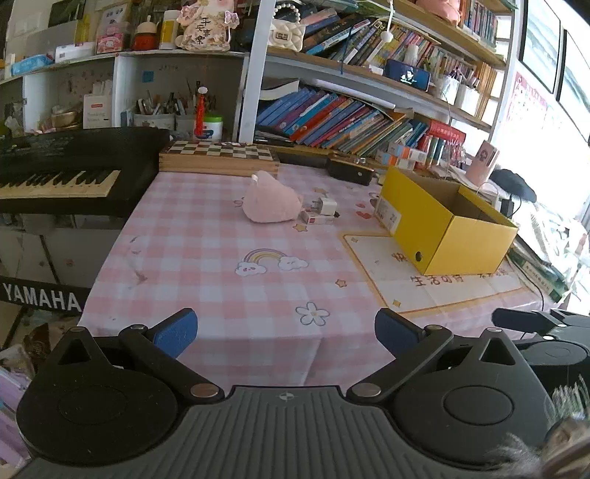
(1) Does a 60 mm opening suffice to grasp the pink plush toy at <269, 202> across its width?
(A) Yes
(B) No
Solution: (B)
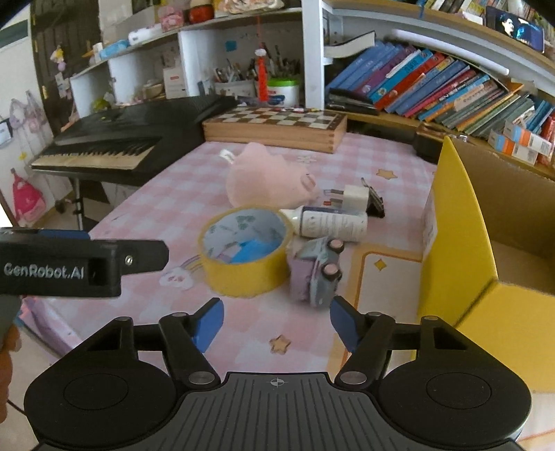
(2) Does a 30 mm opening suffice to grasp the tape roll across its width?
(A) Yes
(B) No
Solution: (B)
